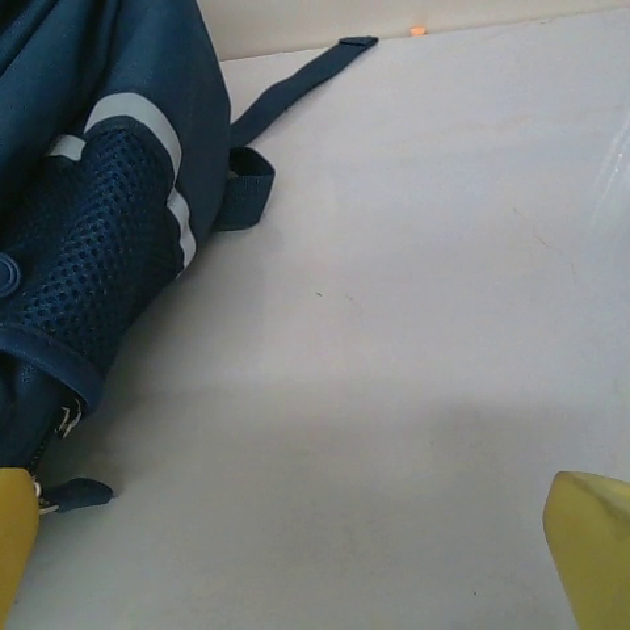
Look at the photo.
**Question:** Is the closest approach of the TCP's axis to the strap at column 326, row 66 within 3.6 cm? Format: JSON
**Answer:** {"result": false}

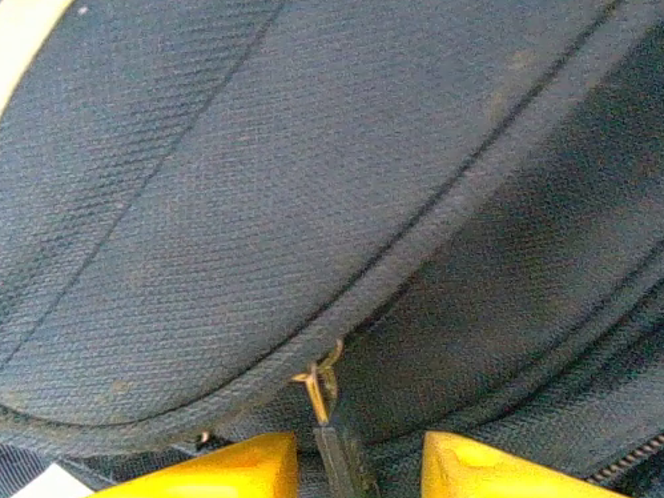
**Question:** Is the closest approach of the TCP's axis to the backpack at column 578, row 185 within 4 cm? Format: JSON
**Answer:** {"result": false}

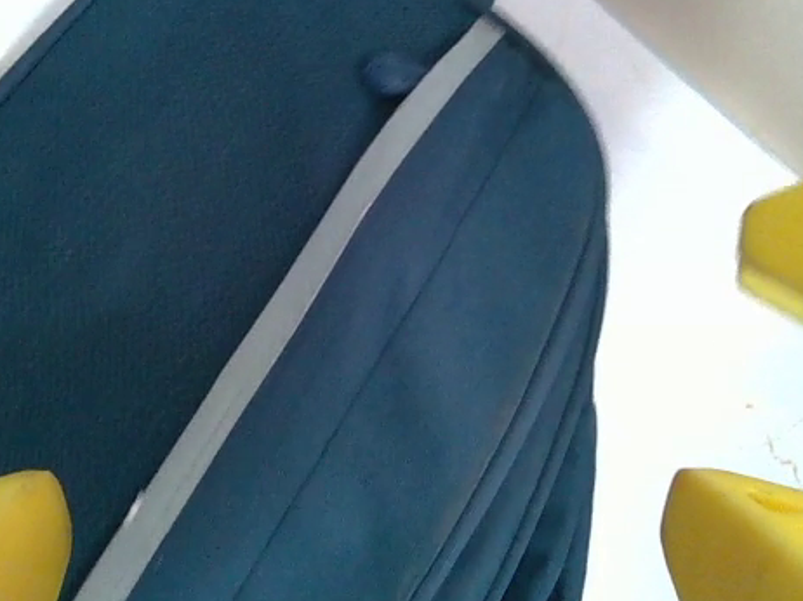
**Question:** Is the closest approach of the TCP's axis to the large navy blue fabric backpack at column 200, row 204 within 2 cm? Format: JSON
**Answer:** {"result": false}

